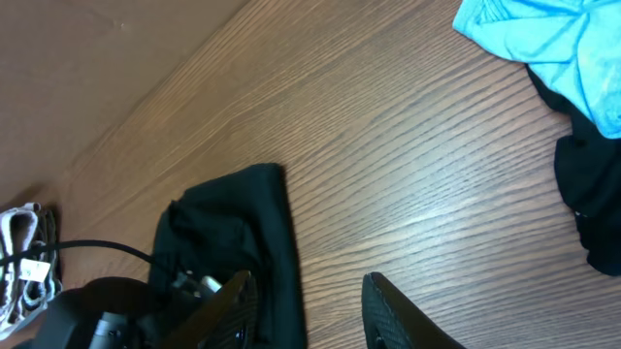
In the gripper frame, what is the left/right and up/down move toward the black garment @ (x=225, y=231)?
Left: 11.1 cm, down: 17.2 cm
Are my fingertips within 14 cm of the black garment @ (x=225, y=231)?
No
